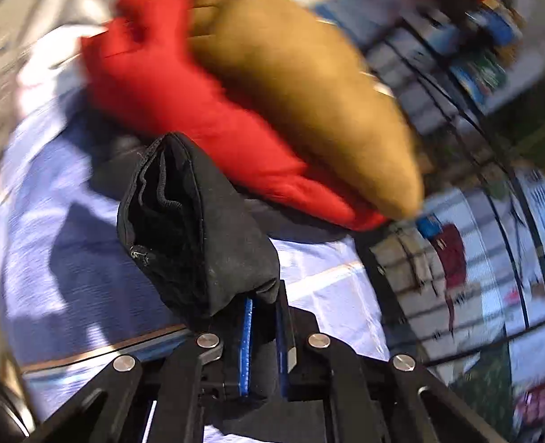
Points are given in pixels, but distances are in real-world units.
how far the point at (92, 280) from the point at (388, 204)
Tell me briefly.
Looks like 385mm.

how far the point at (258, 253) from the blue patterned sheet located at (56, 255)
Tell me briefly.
Looks like 220mm.

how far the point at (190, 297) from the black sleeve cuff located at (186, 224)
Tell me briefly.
Looks like 30mm.

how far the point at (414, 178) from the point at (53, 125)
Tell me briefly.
Looks like 483mm.

